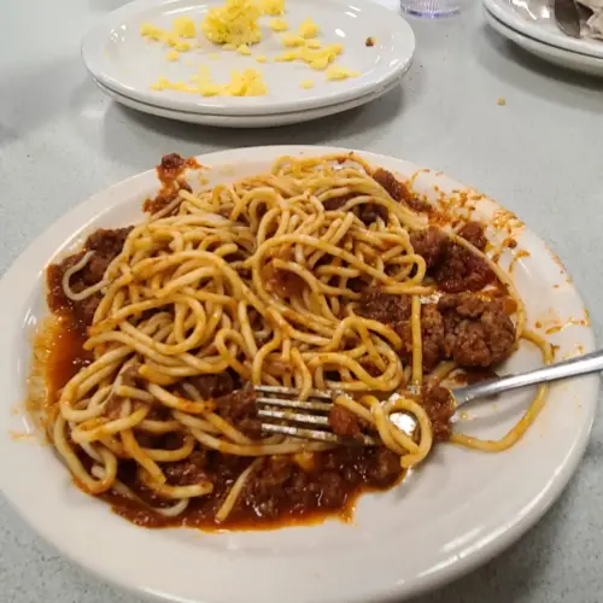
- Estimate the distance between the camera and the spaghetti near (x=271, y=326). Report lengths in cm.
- approximately 47.9 centimeters
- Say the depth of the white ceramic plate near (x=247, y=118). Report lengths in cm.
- approximately 60.9 centimeters
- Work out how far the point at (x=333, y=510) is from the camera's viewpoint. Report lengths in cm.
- approximately 41.6 centimeters
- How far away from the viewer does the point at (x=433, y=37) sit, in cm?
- approximately 78.8 centimeters
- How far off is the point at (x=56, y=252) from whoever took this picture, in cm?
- approximately 50.5 centimeters
